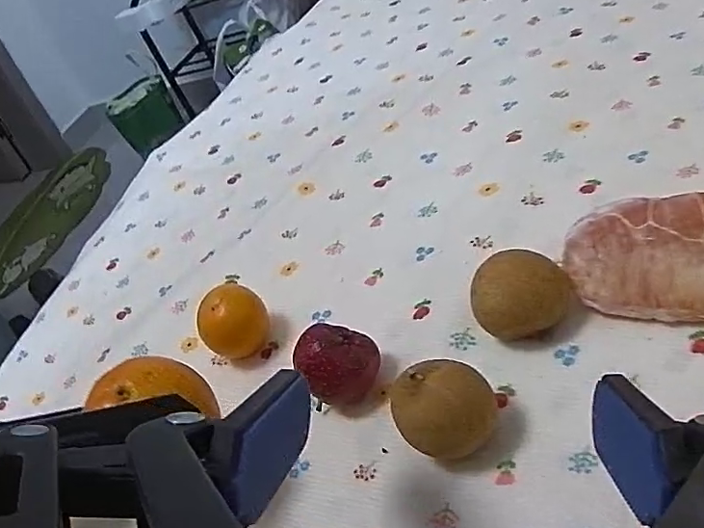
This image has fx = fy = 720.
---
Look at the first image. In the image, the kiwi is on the right.
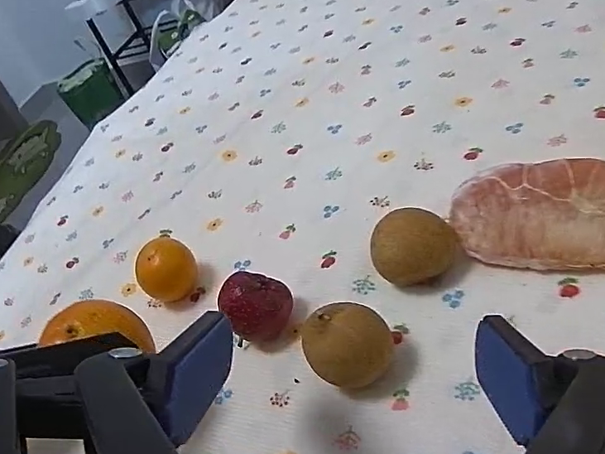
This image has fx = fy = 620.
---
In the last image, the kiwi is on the right.
